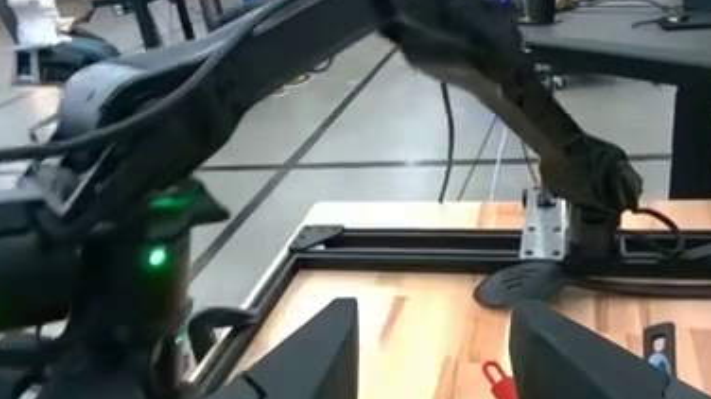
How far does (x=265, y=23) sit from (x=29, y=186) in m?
0.150

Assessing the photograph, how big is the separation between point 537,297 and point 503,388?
0.424ft

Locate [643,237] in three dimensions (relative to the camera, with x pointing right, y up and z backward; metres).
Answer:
(0.331, -0.044, -0.687)

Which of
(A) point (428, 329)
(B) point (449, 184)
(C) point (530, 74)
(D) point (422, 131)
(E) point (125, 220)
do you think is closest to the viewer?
(E) point (125, 220)

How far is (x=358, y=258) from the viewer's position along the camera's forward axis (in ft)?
2.512

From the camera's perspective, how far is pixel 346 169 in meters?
3.120

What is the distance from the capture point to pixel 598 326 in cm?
60.1

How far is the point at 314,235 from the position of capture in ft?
2.709

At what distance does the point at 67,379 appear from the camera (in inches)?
12.59

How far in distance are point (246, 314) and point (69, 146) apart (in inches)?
16.40

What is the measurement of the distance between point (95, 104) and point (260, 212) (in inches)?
102.17

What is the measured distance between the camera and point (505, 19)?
460 millimetres

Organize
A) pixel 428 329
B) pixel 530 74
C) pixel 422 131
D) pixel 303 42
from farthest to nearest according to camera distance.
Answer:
pixel 422 131 → pixel 428 329 → pixel 530 74 → pixel 303 42

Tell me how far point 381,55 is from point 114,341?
15.571 feet

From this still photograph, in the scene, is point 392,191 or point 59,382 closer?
point 59,382

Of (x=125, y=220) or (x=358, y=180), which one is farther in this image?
(x=358, y=180)

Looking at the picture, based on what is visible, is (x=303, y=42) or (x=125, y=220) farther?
(x=303, y=42)

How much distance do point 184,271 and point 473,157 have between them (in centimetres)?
278.4

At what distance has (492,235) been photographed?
757 mm

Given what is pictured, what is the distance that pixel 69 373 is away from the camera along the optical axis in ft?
1.060

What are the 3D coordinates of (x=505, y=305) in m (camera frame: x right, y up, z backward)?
(0.160, -0.113, -0.644)

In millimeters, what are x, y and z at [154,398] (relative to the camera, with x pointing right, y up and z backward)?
(-110, -109, -335)

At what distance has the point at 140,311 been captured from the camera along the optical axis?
321 millimetres
